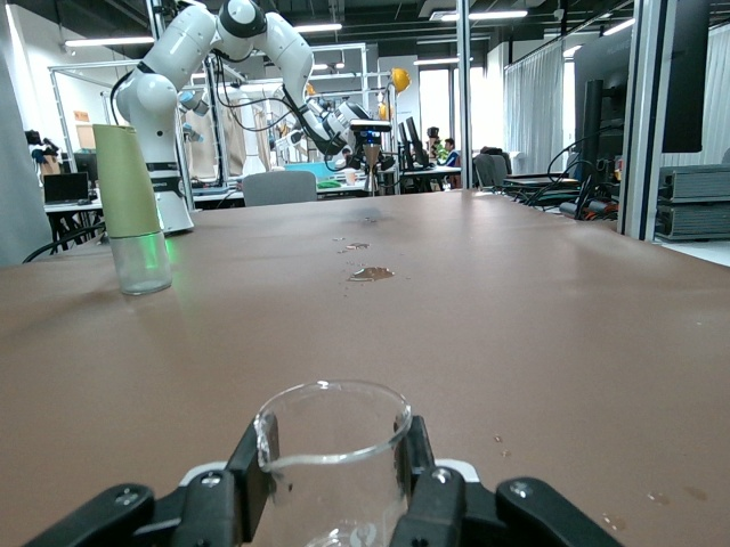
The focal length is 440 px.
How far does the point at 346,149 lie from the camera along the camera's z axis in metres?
1.238

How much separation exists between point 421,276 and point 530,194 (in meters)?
0.917

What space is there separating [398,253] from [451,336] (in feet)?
1.228

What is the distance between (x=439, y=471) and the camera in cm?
11.6

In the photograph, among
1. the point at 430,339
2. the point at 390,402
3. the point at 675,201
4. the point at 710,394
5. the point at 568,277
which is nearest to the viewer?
the point at 390,402

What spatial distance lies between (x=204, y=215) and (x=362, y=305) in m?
1.270

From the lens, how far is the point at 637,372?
325mm

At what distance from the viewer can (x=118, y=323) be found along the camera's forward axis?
0.517 meters

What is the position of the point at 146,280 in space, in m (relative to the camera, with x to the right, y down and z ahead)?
(-0.318, 0.008, 0.632)

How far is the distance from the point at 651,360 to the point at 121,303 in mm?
611

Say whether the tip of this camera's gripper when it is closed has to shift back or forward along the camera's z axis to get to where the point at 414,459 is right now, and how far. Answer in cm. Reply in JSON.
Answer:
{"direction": "back", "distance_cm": 3.6}

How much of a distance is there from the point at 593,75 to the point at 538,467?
134.0cm

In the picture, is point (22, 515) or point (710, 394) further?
point (710, 394)

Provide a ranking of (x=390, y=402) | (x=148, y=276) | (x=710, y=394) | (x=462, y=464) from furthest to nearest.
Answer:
(x=148, y=276)
(x=710, y=394)
(x=462, y=464)
(x=390, y=402)

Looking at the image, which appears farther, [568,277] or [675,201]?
[675,201]

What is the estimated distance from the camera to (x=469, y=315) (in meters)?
0.462

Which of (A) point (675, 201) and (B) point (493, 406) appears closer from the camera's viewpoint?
(B) point (493, 406)

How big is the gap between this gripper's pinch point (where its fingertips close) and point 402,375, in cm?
19.0

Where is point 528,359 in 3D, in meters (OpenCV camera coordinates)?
(0.131, 0.069, 0.358)

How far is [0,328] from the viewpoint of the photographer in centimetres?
52.8

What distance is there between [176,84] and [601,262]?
1.080 m

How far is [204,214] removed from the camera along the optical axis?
1.659m

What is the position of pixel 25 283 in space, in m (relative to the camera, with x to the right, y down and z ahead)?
(-0.595, 0.014, 0.761)

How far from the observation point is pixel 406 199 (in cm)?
162.8

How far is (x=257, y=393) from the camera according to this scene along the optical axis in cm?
33.7

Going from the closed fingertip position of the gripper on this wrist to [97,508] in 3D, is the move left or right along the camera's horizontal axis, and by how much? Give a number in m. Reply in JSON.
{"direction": "left", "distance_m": 0.052}

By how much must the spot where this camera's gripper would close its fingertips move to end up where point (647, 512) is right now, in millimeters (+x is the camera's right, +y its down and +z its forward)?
(141, 50, 39)
